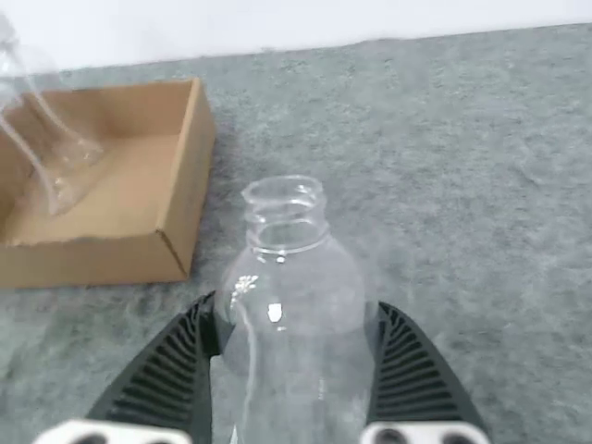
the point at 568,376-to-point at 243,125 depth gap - 16.6cm
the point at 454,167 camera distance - 32.5cm
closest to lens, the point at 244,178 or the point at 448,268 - The point at 448,268
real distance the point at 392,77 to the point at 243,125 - 15.8cm
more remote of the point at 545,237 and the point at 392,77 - The point at 392,77
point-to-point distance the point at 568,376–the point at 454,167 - 16.5cm
